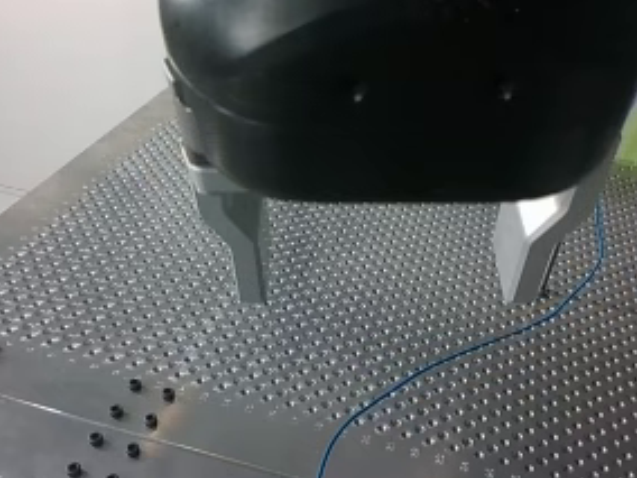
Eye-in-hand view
I'm checking: the surface at (124, 344) further than 100 cm from the camera?
=> No
Need to know the nearer one: the surface at (72, 23) or the surface at (333, 369). Reply in plain English.
=> For the surface at (72, 23) versus the surface at (333, 369), closer to the camera is the surface at (333, 369).
whats closer to the camera the surface at (620, 245) or the surface at (353, 467)
Reply in plain English.
=> Weighing the surface at (620, 245) against the surface at (353, 467) for camera distance, the nearer is the surface at (353, 467).
Depth difference? the surface at (629, 236) vs. the surface at (220, 286). Reply in plain English.
=> How much farther the surface at (629, 236) is than the surface at (220, 286) from the camera: 16.5 cm.
